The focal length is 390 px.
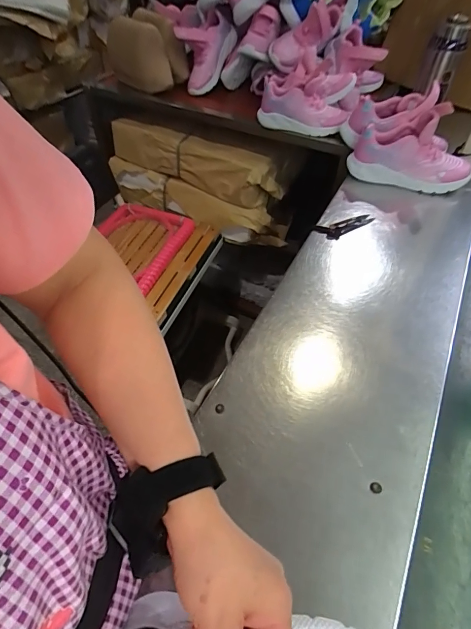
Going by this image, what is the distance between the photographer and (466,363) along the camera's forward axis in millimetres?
565

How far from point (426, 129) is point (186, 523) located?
0.80 meters

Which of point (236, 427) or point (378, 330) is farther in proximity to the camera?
point (378, 330)

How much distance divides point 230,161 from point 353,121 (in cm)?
33.2

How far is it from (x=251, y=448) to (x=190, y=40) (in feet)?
3.46

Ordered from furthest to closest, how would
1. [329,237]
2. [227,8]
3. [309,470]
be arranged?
[227,8] → [329,237] → [309,470]

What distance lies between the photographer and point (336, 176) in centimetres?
94.2

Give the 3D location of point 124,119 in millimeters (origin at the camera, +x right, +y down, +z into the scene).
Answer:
(-336, -591, 1174)

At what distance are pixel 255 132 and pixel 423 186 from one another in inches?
16.39

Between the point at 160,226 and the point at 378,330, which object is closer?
the point at 378,330

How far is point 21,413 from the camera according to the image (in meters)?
0.20

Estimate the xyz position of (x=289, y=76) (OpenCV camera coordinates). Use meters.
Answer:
(0.130, -0.570, 0.930)

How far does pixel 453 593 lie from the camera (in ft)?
1.27

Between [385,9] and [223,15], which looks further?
[223,15]

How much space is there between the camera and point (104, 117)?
4.026ft

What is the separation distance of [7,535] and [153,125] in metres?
1.15

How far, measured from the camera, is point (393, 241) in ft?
2.41

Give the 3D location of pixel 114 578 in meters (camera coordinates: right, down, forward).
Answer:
(-0.094, 0.207, 0.303)

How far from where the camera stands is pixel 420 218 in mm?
818

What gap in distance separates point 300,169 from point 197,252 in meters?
0.35

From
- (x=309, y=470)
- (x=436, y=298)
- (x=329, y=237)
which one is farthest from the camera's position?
(x=329, y=237)

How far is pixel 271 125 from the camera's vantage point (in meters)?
0.93

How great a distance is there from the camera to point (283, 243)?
1.15 metres
